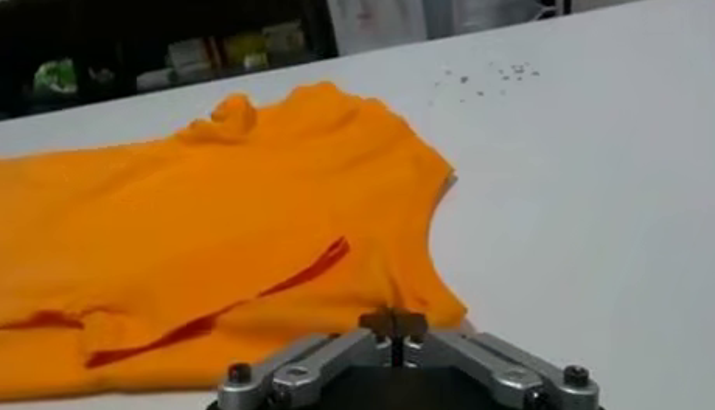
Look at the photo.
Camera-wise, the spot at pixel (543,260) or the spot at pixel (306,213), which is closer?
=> The spot at pixel (543,260)
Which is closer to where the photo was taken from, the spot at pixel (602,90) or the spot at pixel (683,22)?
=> The spot at pixel (602,90)
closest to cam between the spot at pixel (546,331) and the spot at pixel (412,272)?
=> The spot at pixel (546,331)
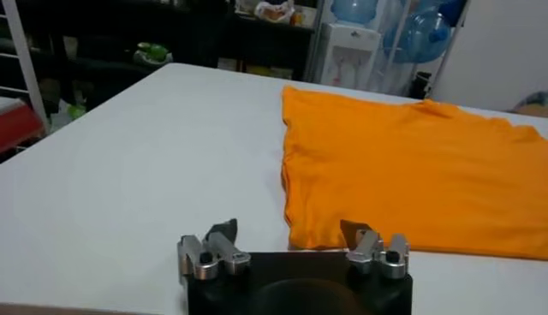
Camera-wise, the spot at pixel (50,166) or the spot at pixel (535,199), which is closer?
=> The spot at pixel (50,166)
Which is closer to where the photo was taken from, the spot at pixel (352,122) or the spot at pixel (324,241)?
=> The spot at pixel (324,241)
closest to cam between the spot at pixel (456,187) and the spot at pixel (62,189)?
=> The spot at pixel (62,189)
